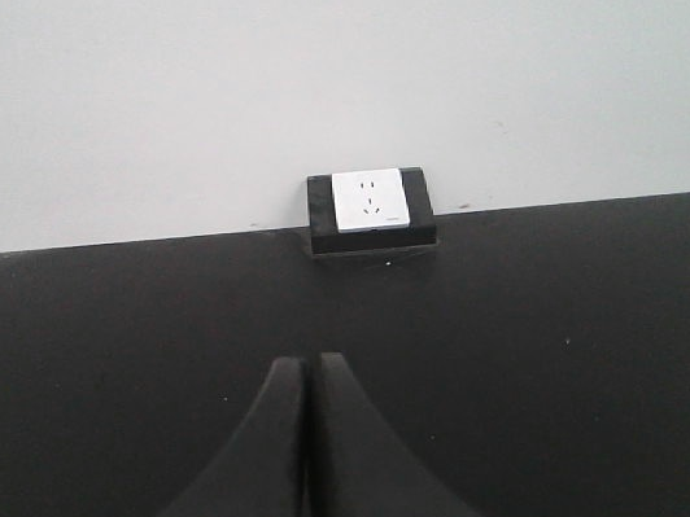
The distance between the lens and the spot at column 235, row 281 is 703 mm.
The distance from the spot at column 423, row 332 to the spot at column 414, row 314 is 33 mm.
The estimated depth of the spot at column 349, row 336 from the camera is 592 mm.
